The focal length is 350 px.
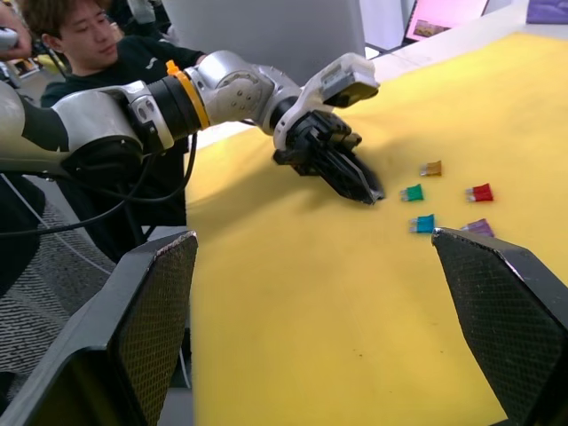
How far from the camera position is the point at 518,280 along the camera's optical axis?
67mm

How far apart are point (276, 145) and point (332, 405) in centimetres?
23.1

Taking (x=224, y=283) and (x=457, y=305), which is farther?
(x=224, y=283)

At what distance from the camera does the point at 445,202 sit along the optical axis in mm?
277

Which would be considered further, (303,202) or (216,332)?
(303,202)

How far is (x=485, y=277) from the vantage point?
0.257 feet

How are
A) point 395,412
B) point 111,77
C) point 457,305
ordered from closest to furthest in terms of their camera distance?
point 457,305
point 395,412
point 111,77

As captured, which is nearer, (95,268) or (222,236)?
(222,236)

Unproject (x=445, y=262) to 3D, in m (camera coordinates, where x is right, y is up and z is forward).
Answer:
(0.046, -0.016, 0.100)

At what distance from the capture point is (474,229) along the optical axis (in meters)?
0.24

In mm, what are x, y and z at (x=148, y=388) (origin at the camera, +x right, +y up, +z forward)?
(-26, -35, 67)

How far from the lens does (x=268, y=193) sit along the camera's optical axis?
360 millimetres

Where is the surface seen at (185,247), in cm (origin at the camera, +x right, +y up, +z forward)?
(-2.7, -1.1, 9.4)

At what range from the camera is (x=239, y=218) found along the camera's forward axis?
0.34 meters

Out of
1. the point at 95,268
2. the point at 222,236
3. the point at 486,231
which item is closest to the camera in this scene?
the point at 486,231

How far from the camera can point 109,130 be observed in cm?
29.5

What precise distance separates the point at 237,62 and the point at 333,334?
0.854 ft

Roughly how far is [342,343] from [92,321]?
0.18 m

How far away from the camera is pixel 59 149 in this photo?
280mm

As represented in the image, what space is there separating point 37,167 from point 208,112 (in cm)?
14.9

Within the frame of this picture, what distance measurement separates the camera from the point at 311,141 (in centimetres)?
31.6

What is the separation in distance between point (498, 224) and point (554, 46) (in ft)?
1.08

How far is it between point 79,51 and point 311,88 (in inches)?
31.76
